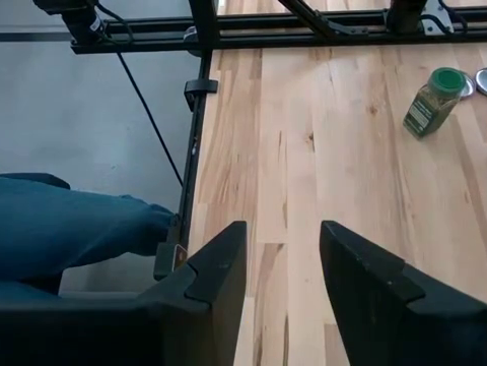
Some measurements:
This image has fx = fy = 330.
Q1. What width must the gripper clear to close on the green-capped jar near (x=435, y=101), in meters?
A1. 0.050 meters

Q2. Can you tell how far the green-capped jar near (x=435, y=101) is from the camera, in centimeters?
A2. 44.6 centimeters

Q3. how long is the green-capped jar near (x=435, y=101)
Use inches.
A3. 4.2 inches

